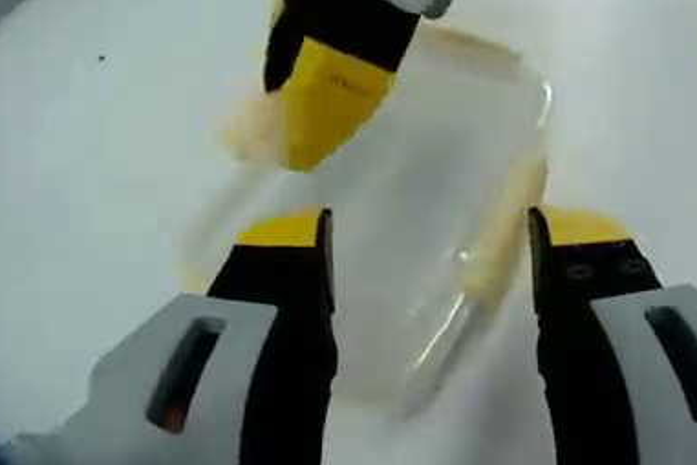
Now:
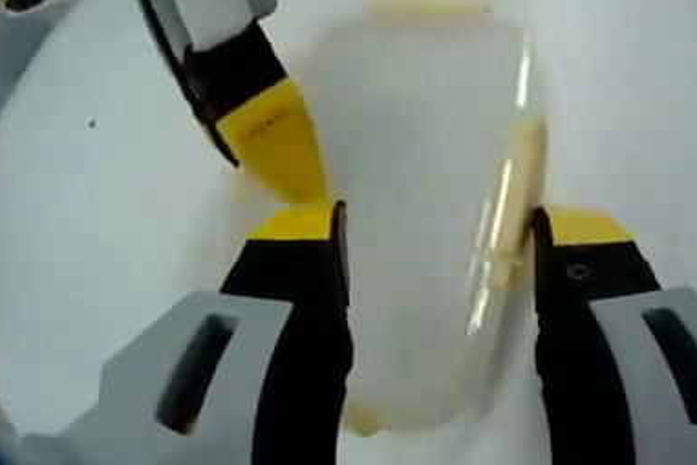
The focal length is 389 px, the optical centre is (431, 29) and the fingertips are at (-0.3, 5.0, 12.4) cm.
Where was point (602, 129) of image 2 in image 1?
[596, 184]
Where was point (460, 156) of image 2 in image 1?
[463, 179]
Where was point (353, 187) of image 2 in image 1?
[349, 192]
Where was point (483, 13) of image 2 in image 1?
[514, 61]
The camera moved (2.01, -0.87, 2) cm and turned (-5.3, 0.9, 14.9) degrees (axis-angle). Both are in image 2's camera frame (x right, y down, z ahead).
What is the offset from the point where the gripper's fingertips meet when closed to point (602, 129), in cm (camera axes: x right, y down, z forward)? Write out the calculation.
In image 1: (596, 184)
Lens distortion: too large to triangulate
Depth by eye ≈ 19.2 cm
Right of the camera ≈ 9.3 cm
Down from the camera ≈ 5.4 cm
From the fingertips = (right, down, depth) − fingertips = (9.3, 5.4, 19.2) − (-0.3, 5.0, 12.4) = (9.6, 0.4, 6.8) cm
Is that point where the fingertips would close? no
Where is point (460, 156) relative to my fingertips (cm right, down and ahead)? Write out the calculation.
In image 1: (463, 179)
Lens distortion: too large to triangulate
Depth by eye ≈ 20.4 cm
Right of the camera ≈ 1.5 cm
Down from the camera ≈ 6.9 cm
From the fingertips = (right, down, depth) − fingertips = (1.5, 6.9, 20.4) − (-0.3, 5.0, 12.4) = (1.8, 1.9, 8.0) cm
Is that point where the fingertips would close? no
